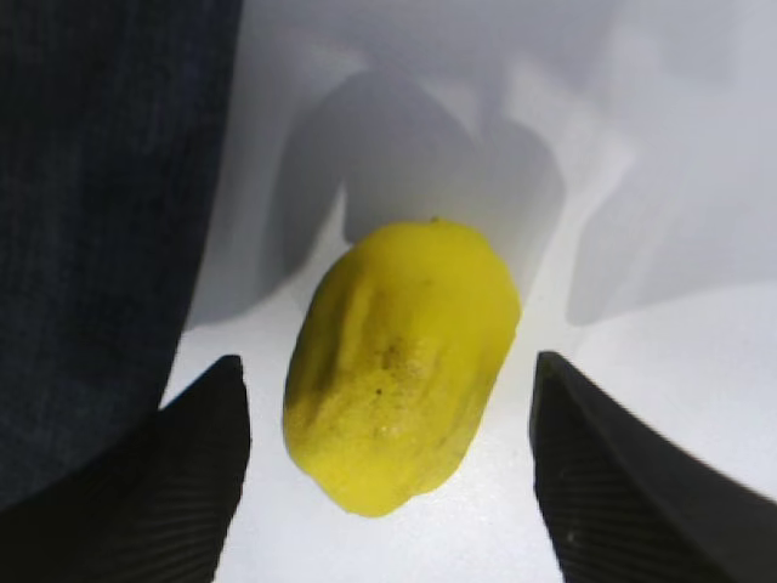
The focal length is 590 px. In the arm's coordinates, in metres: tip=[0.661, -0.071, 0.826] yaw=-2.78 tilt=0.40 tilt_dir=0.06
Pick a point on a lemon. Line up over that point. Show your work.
Lemon: pixel (400, 381)
Spot straight below the gripper: (385, 394)
Gap right in the picture: about 0.004 m
Gap up in the picture: about 0.005 m
Picture right, in the arm's axes = (cos(yaw), sin(yaw)) = (cos(-2.78), sin(-2.78)) = (-0.935, -0.354)
Picture up, in the arm's axes = (-sin(yaw), cos(yaw)) = (0.354, -0.935)
Move = gap right * picture right + gap up * picture up = 0.004 * (-0.935, -0.354) + 0.005 * (0.354, -0.935) = (-0.002, -0.006) m
Goal = tip + move = (0.661, -0.071) + (-0.002, -0.006) = (0.659, -0.077) m
Length of the move = sqrt((-0.002)^2 + (-0.006)^2) = 0.006 m
Lined up before moving (within 0.02 m)? 0.006 < 0.02, so yes
